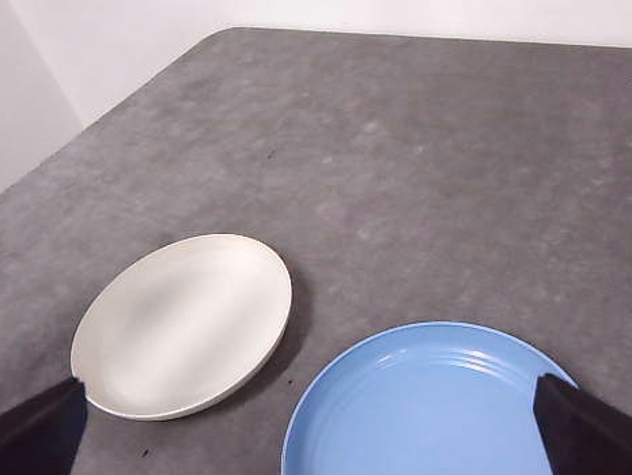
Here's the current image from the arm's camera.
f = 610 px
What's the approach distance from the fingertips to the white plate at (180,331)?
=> Around 38.4 cm forward.
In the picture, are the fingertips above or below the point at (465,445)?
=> In the picture, the fingertips are above the point at (465,445).
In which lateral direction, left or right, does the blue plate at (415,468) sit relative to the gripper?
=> Confirmed: right.
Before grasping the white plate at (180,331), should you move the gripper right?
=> no
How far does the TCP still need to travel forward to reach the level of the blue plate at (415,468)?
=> Roughly 21.8 cm ahead of the tips.
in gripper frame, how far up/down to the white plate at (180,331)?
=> The gripper should go 19.8 cm down.
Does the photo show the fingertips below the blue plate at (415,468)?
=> No.
